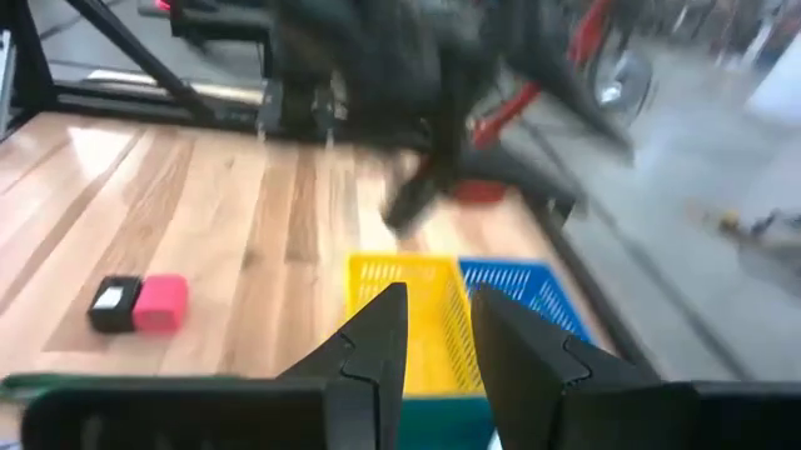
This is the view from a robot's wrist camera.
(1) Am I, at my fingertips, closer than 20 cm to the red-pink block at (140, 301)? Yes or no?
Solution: No
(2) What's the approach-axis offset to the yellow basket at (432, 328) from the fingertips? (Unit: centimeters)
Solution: 25.6 cm
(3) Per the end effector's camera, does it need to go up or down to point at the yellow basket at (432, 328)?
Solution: Down
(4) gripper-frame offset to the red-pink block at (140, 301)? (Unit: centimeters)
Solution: Left: 22.7 cm, down: 11.9 cm and forward: 19.6 cm
